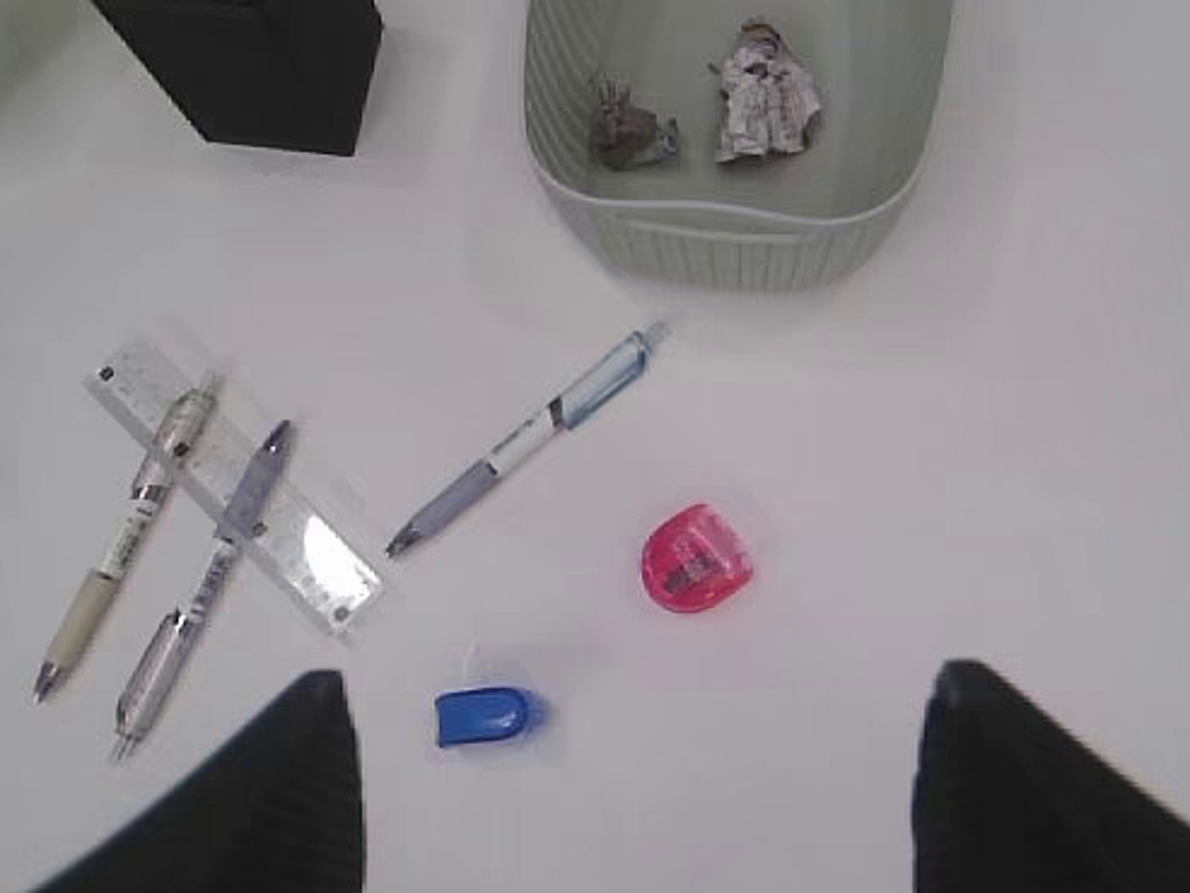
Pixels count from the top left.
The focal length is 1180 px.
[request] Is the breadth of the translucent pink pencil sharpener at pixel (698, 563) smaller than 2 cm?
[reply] No
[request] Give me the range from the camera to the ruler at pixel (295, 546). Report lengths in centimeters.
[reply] 49.1
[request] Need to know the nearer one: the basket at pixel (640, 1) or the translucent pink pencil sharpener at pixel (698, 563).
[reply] translucent pink pencil sharpener
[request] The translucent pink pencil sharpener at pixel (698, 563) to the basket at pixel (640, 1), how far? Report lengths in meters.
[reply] 0.267
